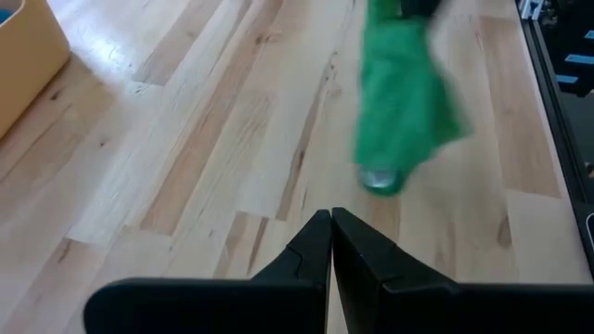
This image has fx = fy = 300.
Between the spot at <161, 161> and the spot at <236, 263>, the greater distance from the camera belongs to the spot at <161, 161>.
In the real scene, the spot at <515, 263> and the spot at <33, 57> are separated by 493 mm, point to point.
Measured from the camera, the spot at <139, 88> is 340 mm away.
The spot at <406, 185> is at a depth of 272 mm.
